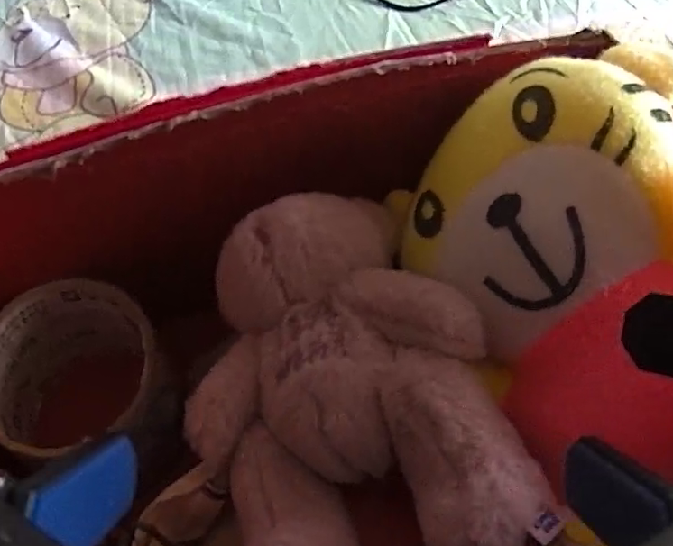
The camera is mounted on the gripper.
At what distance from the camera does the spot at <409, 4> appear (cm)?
48.8
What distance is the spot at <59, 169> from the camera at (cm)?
22.7
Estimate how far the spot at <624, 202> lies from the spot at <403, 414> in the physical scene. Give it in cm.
9.2
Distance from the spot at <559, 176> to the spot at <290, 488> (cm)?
12.8
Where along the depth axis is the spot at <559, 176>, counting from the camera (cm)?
19.8
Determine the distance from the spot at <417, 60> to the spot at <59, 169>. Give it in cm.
13.6
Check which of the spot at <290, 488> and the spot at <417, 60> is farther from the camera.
spot at <417, 60>
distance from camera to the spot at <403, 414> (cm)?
19.3
